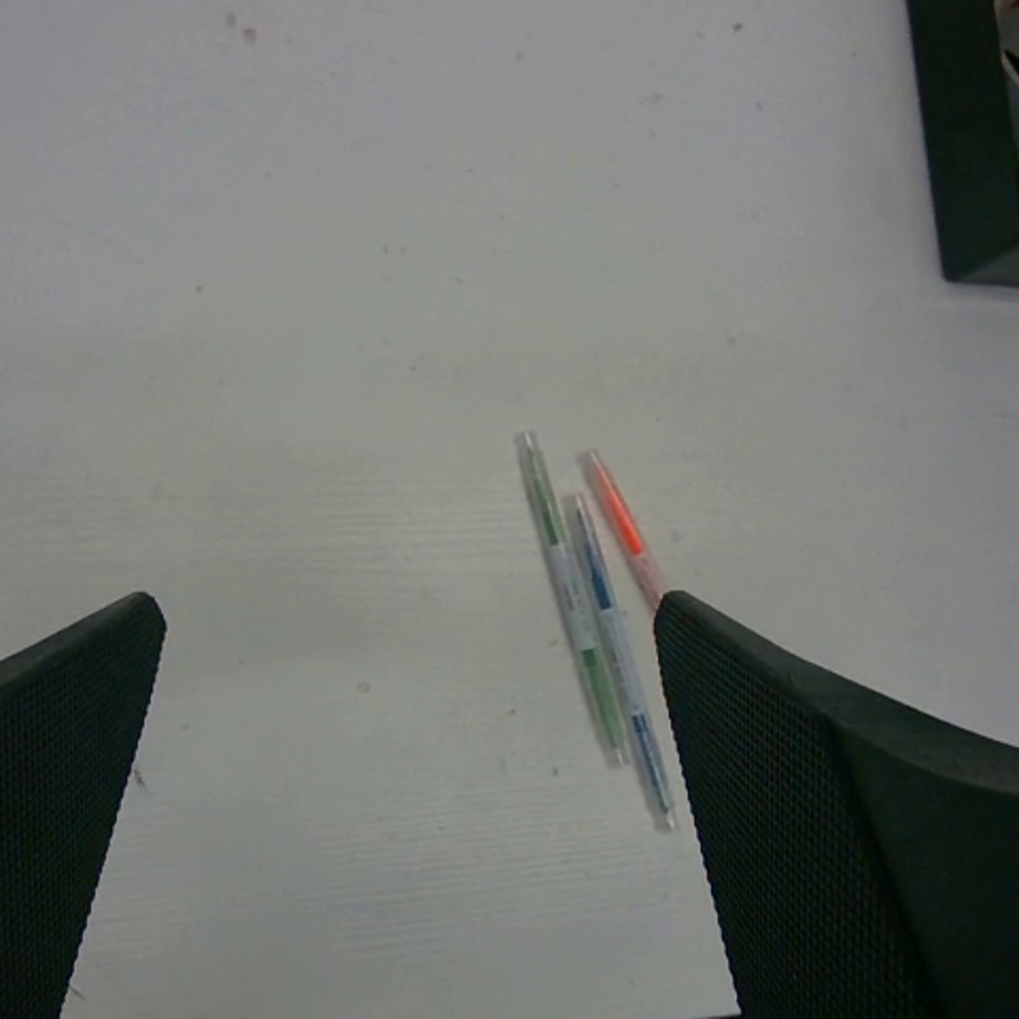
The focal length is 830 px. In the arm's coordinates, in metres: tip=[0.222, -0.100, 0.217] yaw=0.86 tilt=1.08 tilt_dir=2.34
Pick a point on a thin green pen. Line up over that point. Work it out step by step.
Thin green pen: at (574, 606)
Spot straight below the gripper: (335, 684)
Offset right in the image ≈ 0.102 m
Offset up in the image ≈ 0.034 m
Image right, in the arm's axes = (cos(yaw), sin(yaw)) = (cos(0.86), sin(0.86)) = (0.652, 0.758)
Image up, in the arm's axes = (-sin(yaw), cos(yaw)) = (-0.758, 0.652)
Move = offset right × image right + offset up × image up = 0.102 × (0.652, 0.758) + 0.034 × (-0.758, 0.652) = (0.041, 0.099) m
New position = tip + move = (0.222, -0.100) + (0.041, 0.099) = (0.263, -0.001) m
Distance to move = √(0.041² + 0.099²) = 0.107 m
Lined up before the move (within 0.02 m)? 0.107 ≥ 0.02, so no
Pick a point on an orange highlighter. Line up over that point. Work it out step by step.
Orange highlighter: at (646, 572)
Spot straight below the gripper: (335, 684)
Offset right in the image ≈ 0.137 m
Offset up in the image ≈ 0.049 m
Image right, in the arm's axes = (cos(yaw), sin(yaw)) = (cos(0.86), sin(0.86)) = (0.652, 0.758)
Image up, in the arm's axes = (-sin(yaw), cos(yaw)) = (-0.758, 0.652)
Move = offset right × image right + offset up × image up = 0.137 × (0.652, 0.758) + 0.049 × (-0.758, 0.652) = (0.052, 0.136) m
New position = tip + move = (0.222, -0.100) + (0.052, 0.136) = (0.274, 0.036) m
Distance to move = √(0.052² + 0.136²) = 0.146 m
Lined up before the move (within 0.02 m)? 0.146 ≥ 0.02, so no
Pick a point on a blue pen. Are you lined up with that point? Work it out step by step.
Blue pen: at (580, 519)
Spot straight below the gripper: (335, 684)
Offset right in the image ≈ 0.108 m
Offset up in the image ≈ 0.073 m
Image right, in the arm's axes = (cos(yaw), sin(yaw)) = (cos(0.86), sin(0.86)) = (0.652, 0.758)
Image up, in the arm's axes = (-sin(yaw), cos(yaw)) = (-0.758, 0.652)
Move = offset right × image right + offset up × image up = 0.108 × (0.652, 0.758) + 0.073 × (-0.758, 0.652) = (0.015, 0.129) m
New position = tip + move = (0.222, -0.100) + (0.015, 0.129) = (0.237, 0.029) m
Distance to move = √(0.015² + 0.129²) = 0.130 m
Lined up (within 0.02 m)? 0.130 ≥ 0.02, so no
